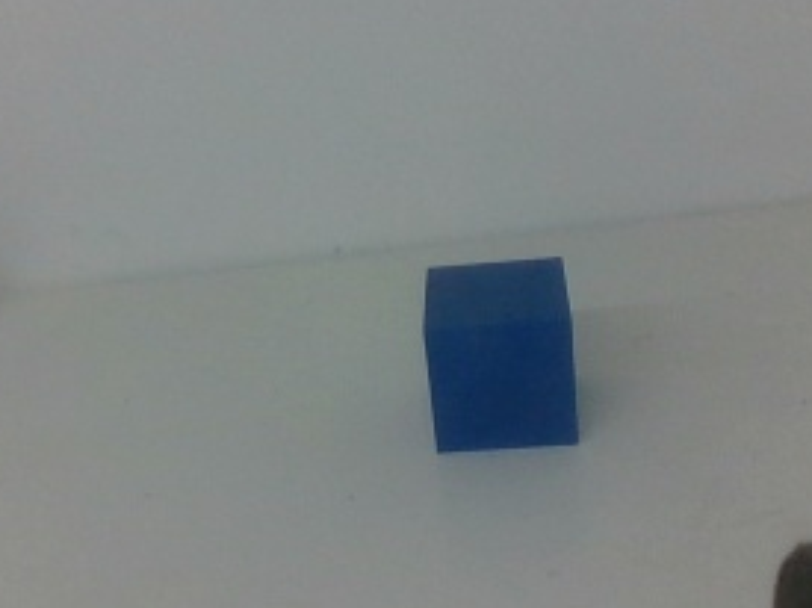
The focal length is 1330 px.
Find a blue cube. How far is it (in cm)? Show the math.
Pixel: (500, 361)
Edge pixels: (494, 264), (505, 447)
Span in pixels = sqrt((505 - 494)^2 + (447 - 264)^2) = 183 px
Physical span: about 6.6 cm
Distance = focal length * physical span / span in pixels = 1330 * 6.6 / 183 = 48.0 cm
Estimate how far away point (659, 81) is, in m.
0.617
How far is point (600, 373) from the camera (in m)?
0.520
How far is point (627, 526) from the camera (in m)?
0.428
